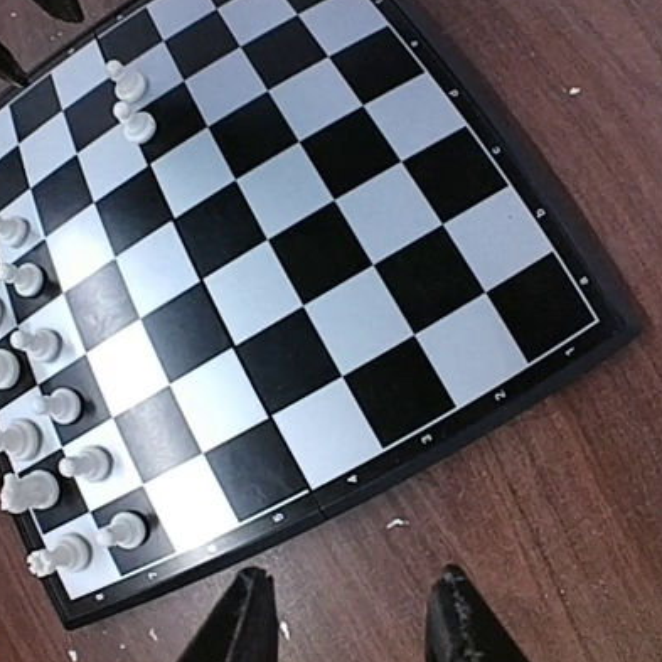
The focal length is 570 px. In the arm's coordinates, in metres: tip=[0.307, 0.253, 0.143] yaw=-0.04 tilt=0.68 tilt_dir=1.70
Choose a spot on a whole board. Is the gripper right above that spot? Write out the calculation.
Whole board: at (349, 248)
Where the gripper would land: (394, 501)
Error right in the picture ≈ -0.013 m
Error up in the picture ≈ 0.101 m
Picture right, in the arm's axes = (cos(yaw), sin(yaw)) = (cos(-0.04), sin(-0.04)) = (0.999, -0.040)
Picture up, in the arm's axes = (-sin(yaw), cos(yaw)) = (0.040, 0.999)
Move = error right × picture right + error up × picture up = -0.013 × (0.999, -0.040) + 0.101 × (0.040, 0.999) = (-0.009, 0.101) m
Goal = tip + move = (0.307, 0.253) + (-0.009, 0.101) = (0.298, 0.354) m
Length of the move = √((-0.009)² + 0.101²) = 0.101 m
Lined up (within 0.02 m)? 0.101 ≥ 0.02, so no
